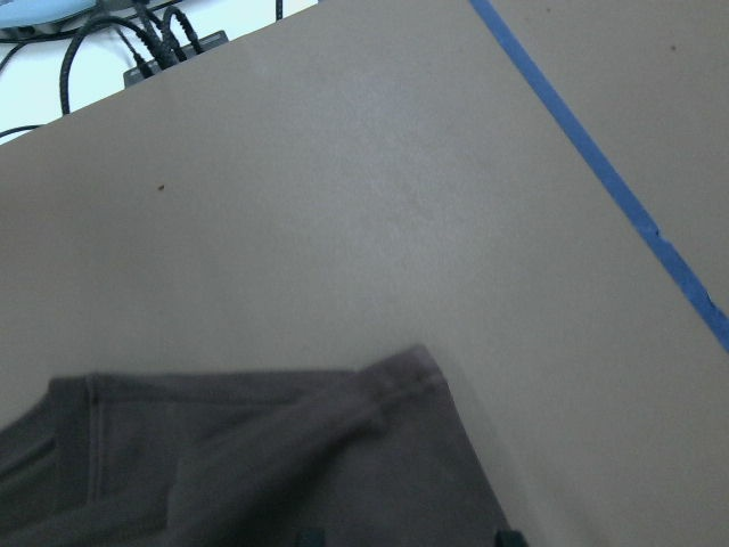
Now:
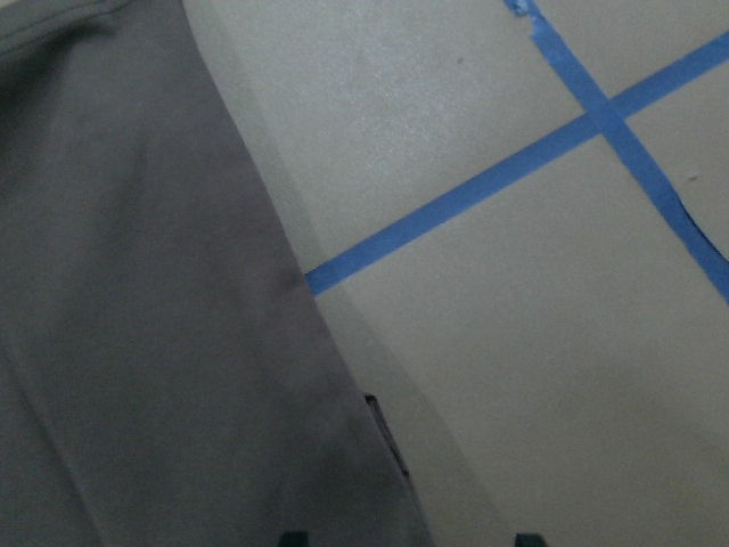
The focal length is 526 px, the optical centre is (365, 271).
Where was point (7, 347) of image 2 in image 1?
out of view
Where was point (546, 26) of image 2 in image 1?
out of view
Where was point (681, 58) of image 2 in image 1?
out of view
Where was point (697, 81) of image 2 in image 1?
out of view
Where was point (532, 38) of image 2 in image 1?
out of view
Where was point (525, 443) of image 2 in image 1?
out of view
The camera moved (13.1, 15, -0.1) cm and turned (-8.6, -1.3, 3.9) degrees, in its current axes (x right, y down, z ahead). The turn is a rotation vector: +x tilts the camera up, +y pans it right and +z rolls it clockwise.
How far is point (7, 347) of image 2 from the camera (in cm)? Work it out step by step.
In image 1: out of view, so can't triangulate
Depth ≈ 21.7 cm
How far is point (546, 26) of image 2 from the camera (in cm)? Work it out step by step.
In image 1: out of view, so can't triangulate
Depth ≈ 21.6 cm
